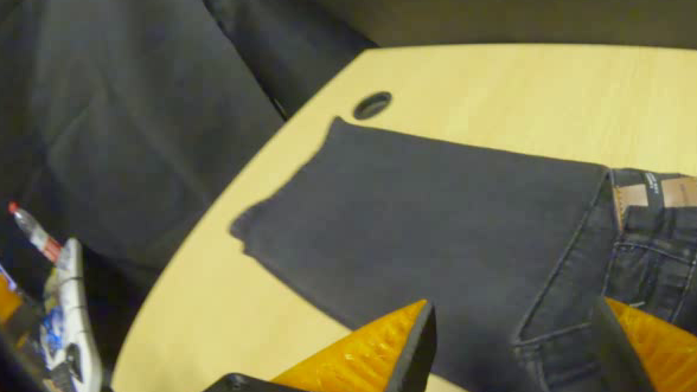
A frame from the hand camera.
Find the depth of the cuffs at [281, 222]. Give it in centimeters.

39.3cm

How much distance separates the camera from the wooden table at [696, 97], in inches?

8.8in

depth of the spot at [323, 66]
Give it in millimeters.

712mm

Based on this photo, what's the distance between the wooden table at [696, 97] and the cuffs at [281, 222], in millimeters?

427mm

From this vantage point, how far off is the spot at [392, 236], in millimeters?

301mm

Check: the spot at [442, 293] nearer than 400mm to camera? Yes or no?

yes

